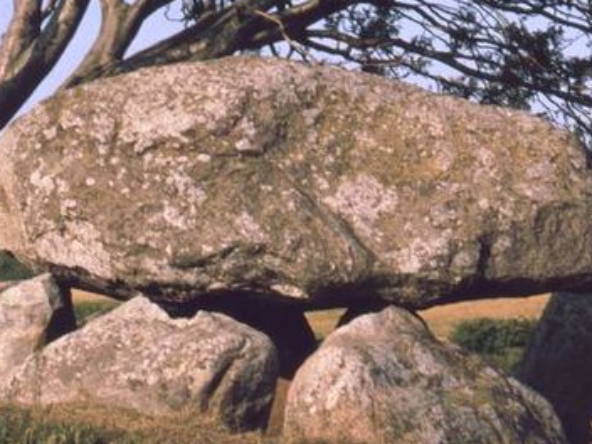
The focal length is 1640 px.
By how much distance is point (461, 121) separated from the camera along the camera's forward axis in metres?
13.3

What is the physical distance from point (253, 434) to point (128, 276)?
2122 mm

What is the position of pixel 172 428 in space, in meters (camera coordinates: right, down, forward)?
(-0.83, 1.38, 10.98)

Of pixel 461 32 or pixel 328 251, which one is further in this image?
pixel 461 32

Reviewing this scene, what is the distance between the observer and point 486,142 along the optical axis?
522 inches

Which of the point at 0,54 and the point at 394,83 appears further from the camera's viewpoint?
the point at 0,54

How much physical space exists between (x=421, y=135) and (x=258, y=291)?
1828 mm

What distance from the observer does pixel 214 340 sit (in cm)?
1237

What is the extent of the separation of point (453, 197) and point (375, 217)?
647 millimetres

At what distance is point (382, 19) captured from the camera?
59.3ft

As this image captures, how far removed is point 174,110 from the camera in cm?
1297

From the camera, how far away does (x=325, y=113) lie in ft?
43.2

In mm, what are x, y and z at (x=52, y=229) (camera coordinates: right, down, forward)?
(-1938, 60, 13079)

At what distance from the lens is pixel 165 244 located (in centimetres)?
1265

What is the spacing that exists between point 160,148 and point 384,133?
180cm

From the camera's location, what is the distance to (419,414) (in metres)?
11.8

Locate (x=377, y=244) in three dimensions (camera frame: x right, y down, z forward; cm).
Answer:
(63, 18, 1273)

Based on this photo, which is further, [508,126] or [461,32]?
[461,32]

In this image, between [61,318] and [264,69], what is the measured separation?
2.73 meters

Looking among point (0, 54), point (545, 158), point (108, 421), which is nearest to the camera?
point (108, 421)

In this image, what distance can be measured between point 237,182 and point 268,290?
2.86 feet

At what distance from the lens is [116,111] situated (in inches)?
518

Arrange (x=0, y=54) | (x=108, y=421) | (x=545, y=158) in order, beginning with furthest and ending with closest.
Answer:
(x=0, y=54) > (x=545, y=158) > (x=108, y=421)
